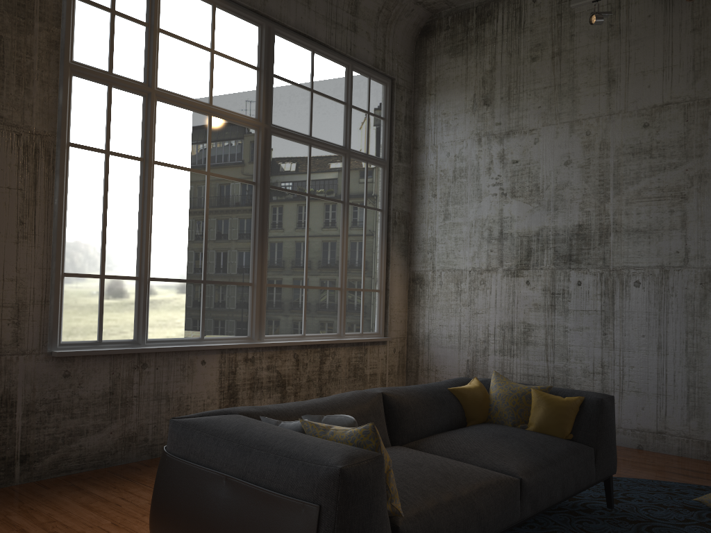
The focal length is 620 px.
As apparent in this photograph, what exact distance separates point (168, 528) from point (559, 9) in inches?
267

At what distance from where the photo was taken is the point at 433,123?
8090mm

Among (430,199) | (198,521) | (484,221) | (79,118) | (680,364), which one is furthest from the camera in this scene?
(430,199)

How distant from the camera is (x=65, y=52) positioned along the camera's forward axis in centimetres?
482

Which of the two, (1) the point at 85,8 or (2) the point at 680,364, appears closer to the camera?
(1) the point at 85,8

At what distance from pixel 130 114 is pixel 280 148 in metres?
1.73

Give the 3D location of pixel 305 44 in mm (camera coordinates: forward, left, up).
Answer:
(6835, 559, 2692)

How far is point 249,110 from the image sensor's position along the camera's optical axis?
6.27 m

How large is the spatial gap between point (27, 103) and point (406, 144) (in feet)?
15.8

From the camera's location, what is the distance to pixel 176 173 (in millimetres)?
5627

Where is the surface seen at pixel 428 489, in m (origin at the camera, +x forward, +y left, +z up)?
(2.93, -0.35, -0.97)

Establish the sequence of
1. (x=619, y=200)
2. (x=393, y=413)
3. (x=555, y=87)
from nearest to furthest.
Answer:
(x=393, y=413) → (x=619, y=200) → (x=555, y=87)

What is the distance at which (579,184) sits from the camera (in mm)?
6801

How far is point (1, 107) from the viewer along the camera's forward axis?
14.6ft

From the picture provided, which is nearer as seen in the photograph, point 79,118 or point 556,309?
point 79,118

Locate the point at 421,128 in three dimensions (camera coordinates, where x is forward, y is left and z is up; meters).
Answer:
(8.21, -0.88, 2.10)

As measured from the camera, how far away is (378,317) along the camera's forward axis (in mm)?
7890

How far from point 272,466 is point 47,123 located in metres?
3.55

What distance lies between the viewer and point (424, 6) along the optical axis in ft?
26.1

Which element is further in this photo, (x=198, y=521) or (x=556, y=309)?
(x=556, y=309)

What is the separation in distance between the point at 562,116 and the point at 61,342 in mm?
5633

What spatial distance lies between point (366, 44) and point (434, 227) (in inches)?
95.5

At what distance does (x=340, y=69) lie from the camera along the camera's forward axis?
7.31 metres
